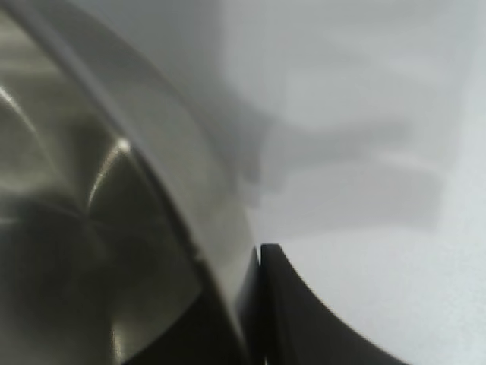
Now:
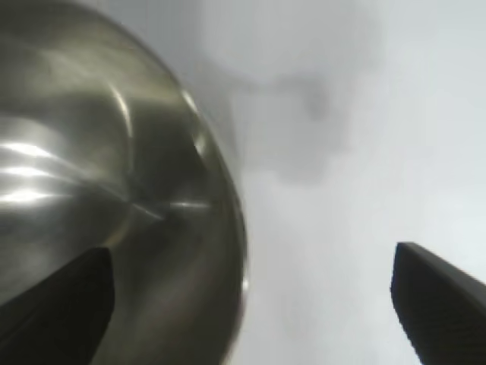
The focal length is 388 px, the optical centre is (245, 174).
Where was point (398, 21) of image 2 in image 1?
out of view
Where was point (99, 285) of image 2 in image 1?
on the gripper
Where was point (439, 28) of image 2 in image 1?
out of view
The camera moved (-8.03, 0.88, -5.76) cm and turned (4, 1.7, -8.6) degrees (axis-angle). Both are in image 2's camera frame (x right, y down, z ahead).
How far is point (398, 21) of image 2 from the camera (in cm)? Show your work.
Match in image 1: out of view, so can't triangulate
Depth by eye ≈ 20.7 cm
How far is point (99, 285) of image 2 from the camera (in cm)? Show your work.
Match in image 1: it moves with the camera, so can't triangulate
Depth by eye ≈ 11.1 cm
